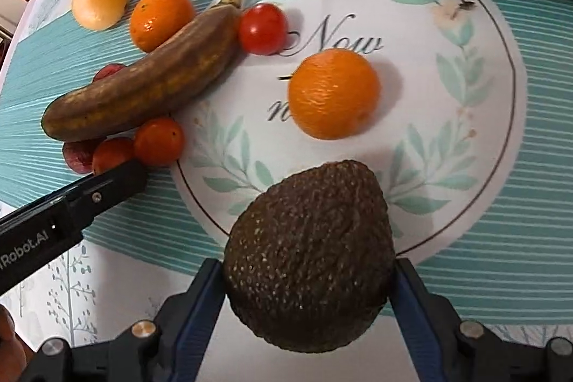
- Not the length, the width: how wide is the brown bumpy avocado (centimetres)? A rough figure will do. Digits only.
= 6
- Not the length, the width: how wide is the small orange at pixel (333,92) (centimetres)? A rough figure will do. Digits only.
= 4
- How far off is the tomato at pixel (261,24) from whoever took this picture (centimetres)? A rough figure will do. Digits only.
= 15
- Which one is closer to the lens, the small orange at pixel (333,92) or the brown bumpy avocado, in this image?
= brown bumpy avocado
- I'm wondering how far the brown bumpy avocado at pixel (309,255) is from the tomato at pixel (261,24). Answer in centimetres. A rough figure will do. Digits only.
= 12
